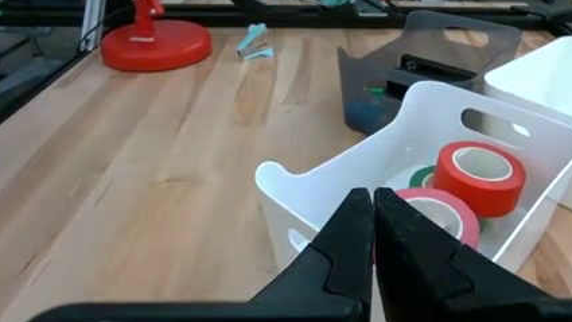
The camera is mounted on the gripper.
| distance the surface at [281, 158] to the surface at [431, 293] | 34.9 centimeters. |
| depth of the surface at [109, 23] | 70.3 centimeters. |
| depth of the surface at [448, 214] | 24.7 centimeters. |
| the surface at [124, 169] to the surface at [448, 214] straight line | 28.8 centimeters. |
